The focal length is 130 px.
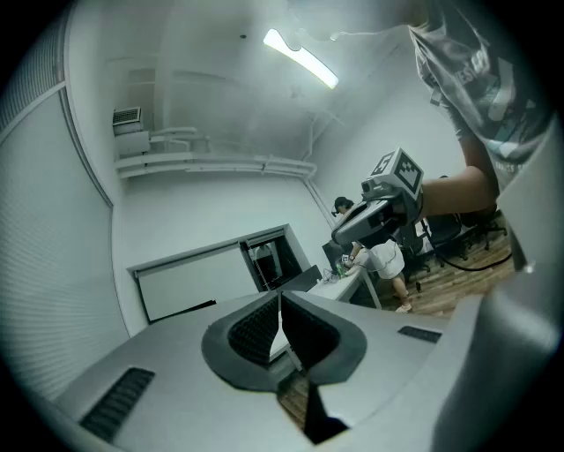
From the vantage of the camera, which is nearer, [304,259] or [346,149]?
[304,259]

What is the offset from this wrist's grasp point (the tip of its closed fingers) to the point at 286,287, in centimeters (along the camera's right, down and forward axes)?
(7.3, 68.1, 141.3)

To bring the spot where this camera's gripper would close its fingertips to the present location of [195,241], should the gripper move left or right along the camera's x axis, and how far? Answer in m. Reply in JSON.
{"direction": "left", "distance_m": 0.972}

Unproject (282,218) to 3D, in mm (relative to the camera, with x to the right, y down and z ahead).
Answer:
(38, -134, 2181)

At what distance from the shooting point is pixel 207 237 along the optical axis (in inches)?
57.34

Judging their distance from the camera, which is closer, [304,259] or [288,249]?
[304,259]

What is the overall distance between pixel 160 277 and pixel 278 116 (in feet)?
9.94

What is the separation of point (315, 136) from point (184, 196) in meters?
2.94

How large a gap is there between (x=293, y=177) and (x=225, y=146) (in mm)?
1636

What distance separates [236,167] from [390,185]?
6.763ft

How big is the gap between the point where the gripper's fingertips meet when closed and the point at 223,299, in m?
1.59

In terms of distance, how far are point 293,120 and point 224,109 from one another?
4.400ft

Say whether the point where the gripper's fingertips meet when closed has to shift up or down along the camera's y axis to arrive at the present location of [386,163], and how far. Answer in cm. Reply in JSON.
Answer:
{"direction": "up", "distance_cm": 16.2}

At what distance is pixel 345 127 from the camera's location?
7.389ft

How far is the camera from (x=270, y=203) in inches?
87.43

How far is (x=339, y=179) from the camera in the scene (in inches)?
104.90

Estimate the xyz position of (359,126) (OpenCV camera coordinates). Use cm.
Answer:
(157.9, -197.8, 202.9)

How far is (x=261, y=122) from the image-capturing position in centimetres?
200.8

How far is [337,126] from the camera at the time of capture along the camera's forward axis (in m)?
2.37

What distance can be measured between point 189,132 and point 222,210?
1210 millimetres

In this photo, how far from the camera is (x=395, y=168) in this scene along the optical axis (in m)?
0.16

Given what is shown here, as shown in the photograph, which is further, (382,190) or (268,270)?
(268,270)

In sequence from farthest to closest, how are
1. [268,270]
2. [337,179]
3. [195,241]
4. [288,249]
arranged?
[337,179], [288,249], [268,270], [195,241]

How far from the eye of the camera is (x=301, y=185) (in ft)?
9.79

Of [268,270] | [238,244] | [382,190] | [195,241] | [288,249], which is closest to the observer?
[382,190]

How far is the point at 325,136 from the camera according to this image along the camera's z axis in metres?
2.64

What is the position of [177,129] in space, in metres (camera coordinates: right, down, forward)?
(-1.351, -1.285, 1.256)
